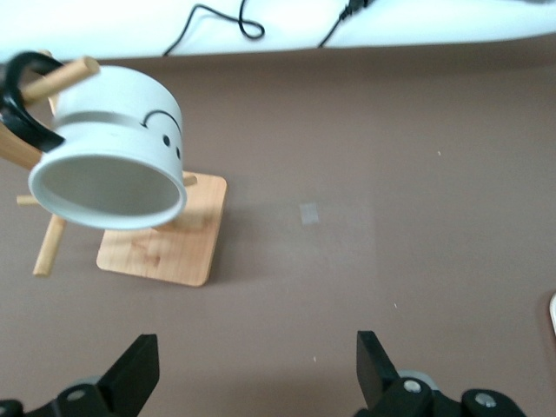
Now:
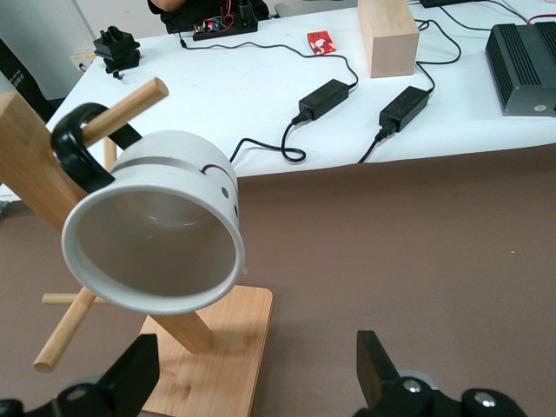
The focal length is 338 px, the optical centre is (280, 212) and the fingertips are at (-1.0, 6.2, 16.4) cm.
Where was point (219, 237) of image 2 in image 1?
[164, 179]
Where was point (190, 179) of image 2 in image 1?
[132, 137]
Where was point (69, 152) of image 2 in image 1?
[12, 115]
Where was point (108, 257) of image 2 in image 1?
[71, 190]
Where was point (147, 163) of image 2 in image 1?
[91, 121]
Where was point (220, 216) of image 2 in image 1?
[163, 171]
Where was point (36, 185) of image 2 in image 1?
out of view
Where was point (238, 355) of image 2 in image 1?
[197, 234]
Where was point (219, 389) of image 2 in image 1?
[183, 259]
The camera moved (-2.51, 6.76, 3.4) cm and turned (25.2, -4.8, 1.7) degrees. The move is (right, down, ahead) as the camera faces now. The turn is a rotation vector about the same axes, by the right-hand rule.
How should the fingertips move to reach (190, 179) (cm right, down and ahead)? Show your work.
Same point in image 1: (132, 137)
Lens distortion: small
Corrected for the turn = (132, 137) rotated by (-25.2, 4.8, -1.7) degrees = (165, 292)
Disparity in y = 292 - 179 = 113 px
Pixels from centre = 292 - 212 = 80 px
Depth = (focal length × move down - pixels from centre × move ahead) / disparity = (338 × 6.76 - 80 × 3.4) / 113 = (2284.88 - 272) / 113 = 2012.88 / 113 = 17.8 cm
Right of the camera = (x - centre x) × depth / focal length = (190 - 280) × 17.8 / 338 = -4.7 cm
Down from the camera = (y - centre y) × depth / focal length = (179 - 212) × 17.8 / 338 = -1.7 cm
From the fingertips = (right, down, depth) - fingertips = (-4.7, -1.7, 17.8) - (-1.0, 6.2, 16.4) = (-3.7, -7.9, 1.4) cm
Between the fingers? no
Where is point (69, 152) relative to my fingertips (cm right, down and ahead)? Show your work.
Same point in image 1: (12, 115)
Lens distortion: small
Corrected for the turn = (12, 115) rotated by (-25.2, 4.8, -1.7) degrees = (60, 275)
Disparity in y = 275 - 152 = 123 px
Pixels from centre = 275 - 212 = 63 px
Depth = (focal length × move down - pixels from centre × move ahead) / disparity = (338 × 6.76 - 63 × 3.4) / 123 = (2284.88 - 214.2) / 123 = 2070.68 / 123 = 16.8 cm
Right of the camera ≈ -10.7 cm
Down from the camera ≈ -3.0 cm
From the fingertips = (right, down, depth) - fingertips = (-10.7, -3.0, 16.8) - (-1.0, 6.2, 16.4) = (-9.7, -9.2, 0.4) cm
Between the fingers? no
